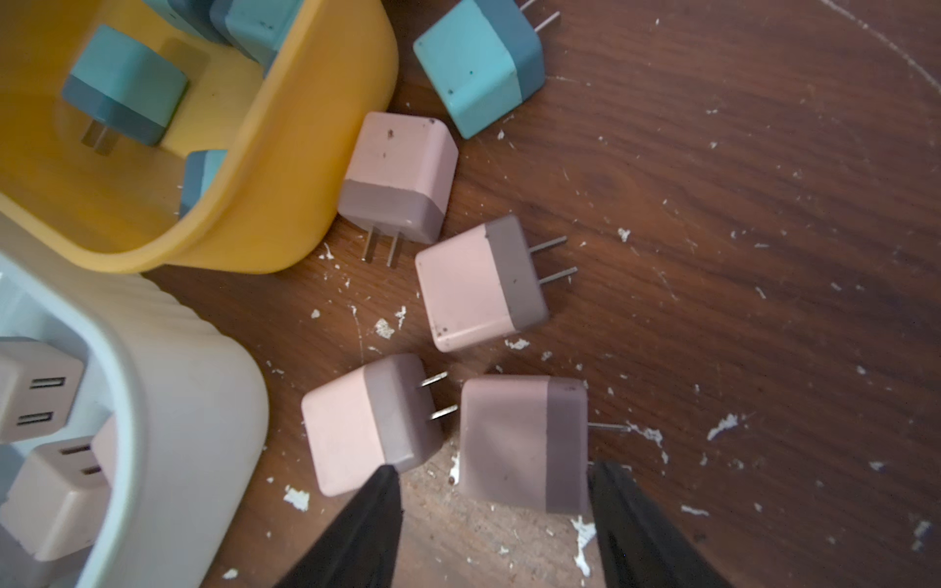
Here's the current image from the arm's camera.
Q1. The yellow bin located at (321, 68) is how far from the camera in centimetres? Format: JSON
A1. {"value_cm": 12.0}

Q2. sideways offset the yellow bin vs gripper
(in centimetres) Format: JSON Positive means right.
A2. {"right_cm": -6.1}

